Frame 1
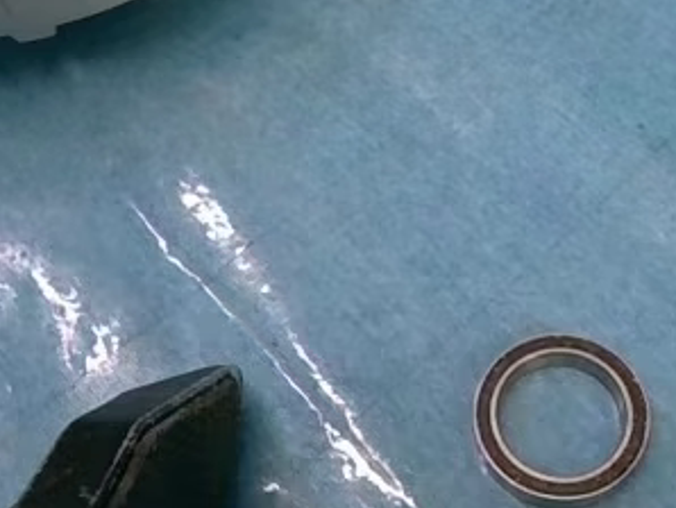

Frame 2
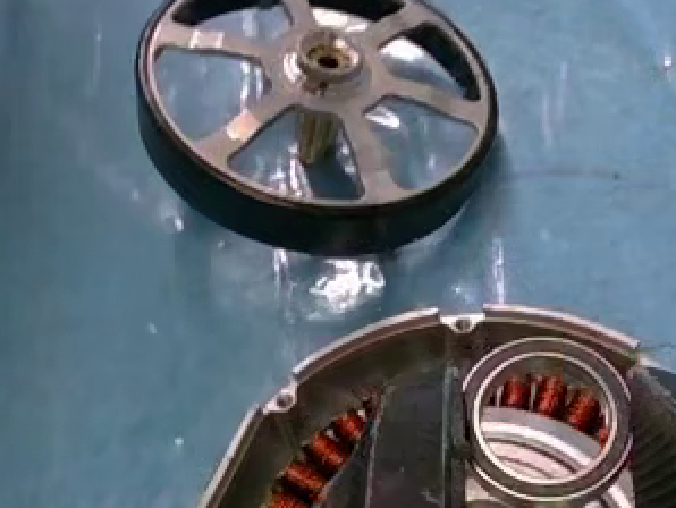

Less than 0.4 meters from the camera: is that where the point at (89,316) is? yes
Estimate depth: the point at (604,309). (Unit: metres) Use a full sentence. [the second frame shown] Along the camera's viewing axis, the point at (604,309) is 0.194 meters out.
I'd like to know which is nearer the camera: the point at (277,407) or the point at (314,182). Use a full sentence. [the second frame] Checking the point at (277,407) against the point at (314,182), the one with less depth is the point at (277,407).
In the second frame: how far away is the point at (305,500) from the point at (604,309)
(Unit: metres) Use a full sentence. Taking depth into account, the point at (604,309) and the point at (305,500) are 0.083 meters apart.
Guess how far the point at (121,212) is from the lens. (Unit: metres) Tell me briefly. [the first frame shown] The scene depth at the point at (121,212) is 0.123 meters.
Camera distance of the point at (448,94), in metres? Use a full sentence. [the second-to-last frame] From the look of it, the point at (448,94) is 0.125 meters from the camera.
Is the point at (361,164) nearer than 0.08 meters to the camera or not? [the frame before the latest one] no
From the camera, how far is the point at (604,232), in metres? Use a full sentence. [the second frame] The point at (604,232) has a depth from the camera of 0.207 meters.
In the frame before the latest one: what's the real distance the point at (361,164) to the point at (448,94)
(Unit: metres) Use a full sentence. The real-world distance between the point at (361,164) and the point at (448,94) is approximately 0.016 meters.
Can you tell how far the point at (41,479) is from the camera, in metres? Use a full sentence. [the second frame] The point at (41,479) appears at a camera distance of 0.182 meters.
